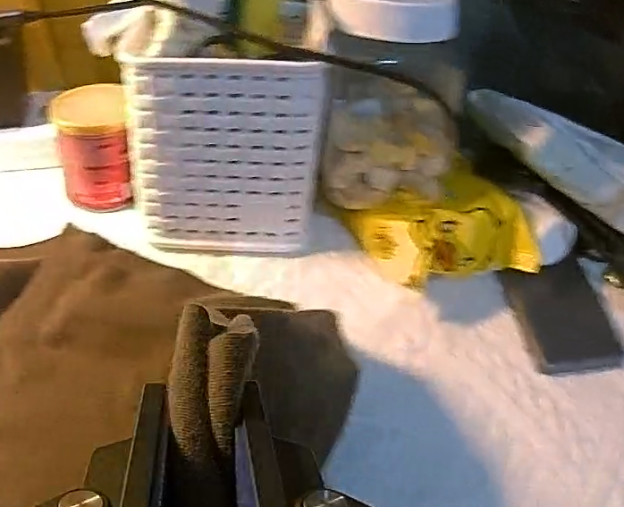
Need to know the nearer one: point (623, 483) or point (58, 244).

point (623, 483)

Need to know the nearer one: point (270, 46) or point (57, 40).

point (270, 46)

Need to know the nearer one: point (9, 205) or point (109, 393).

point (109, 393)

Depth of point (572, 420) from the viewer? In centimetres, please.

around 24.3 centimetres

Measure point (270, 46) to point (58, 244), straight line. In centimetres, please.

around 14.6 centimetres

How far is point (623, 483) from point (572, 420)? In centimetres, please.

around 4.3 centimetres

